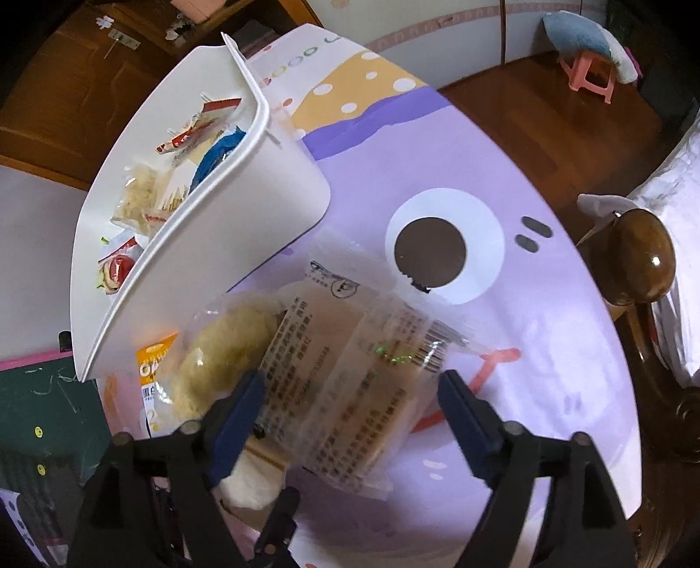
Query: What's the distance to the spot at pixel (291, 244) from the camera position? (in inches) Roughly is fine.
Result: 7 inches
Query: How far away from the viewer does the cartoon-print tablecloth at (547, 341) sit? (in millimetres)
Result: 112 millimetres
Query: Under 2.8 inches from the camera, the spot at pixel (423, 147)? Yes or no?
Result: No
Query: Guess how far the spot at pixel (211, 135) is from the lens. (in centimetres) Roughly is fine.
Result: 19 centimetres
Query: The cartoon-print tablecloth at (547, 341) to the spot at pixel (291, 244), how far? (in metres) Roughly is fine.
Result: 0.17 metres
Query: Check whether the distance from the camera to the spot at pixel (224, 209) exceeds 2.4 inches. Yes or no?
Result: Yes
